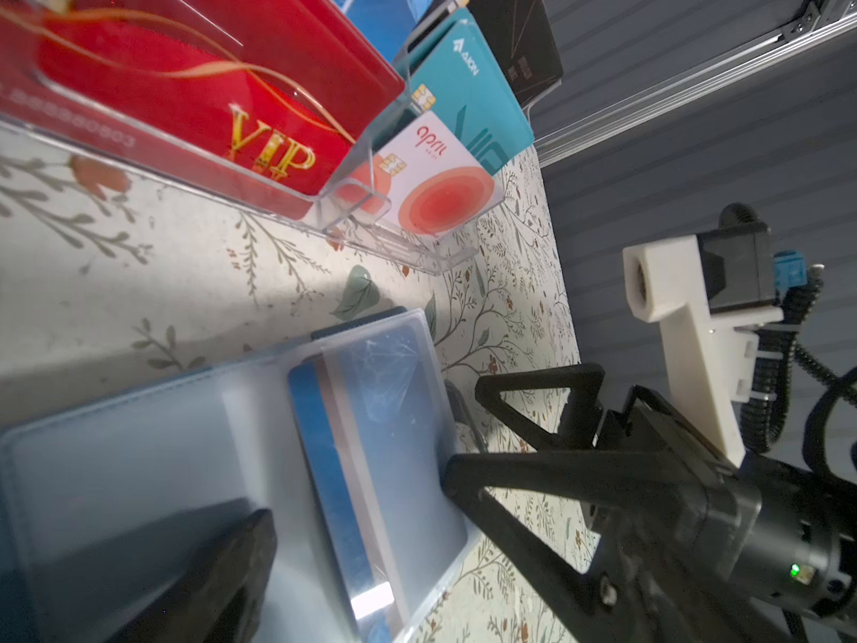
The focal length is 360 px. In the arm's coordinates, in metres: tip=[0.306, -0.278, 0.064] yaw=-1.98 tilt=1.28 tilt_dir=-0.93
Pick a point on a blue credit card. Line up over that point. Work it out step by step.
Blue credit card: at (370, 445)
Where the gripper would land: (359, 532)
Gap right in the image ≈ -0.002 m
Gap up in the image ≈ 0.022 m
Image right, in the arm's axes = (cos(yaw), sin(yaw)) = (cos(-1.98), sin(-1.98)) = (-0.398, -0.917)
Image up, in the arm's axes = (-sin(yaw), cos(yaw)) = (0.917, -0.398)
Move = gap right × image right + gap up × image up = -0.002 × (-0.398, -0.917) + 0.022 × (0.917, -0.398) = (0.021, -0.007) m
Target = tip + move = (0.306, -0.278) + (0.021, -0.007) = (0.327, -0.285) m
Length of the move = √(0.021² + (-0.007)²) = 0.022 m
Lined up to begin with (within 0.02 m)? 0.022 ≥ 0.02, so no
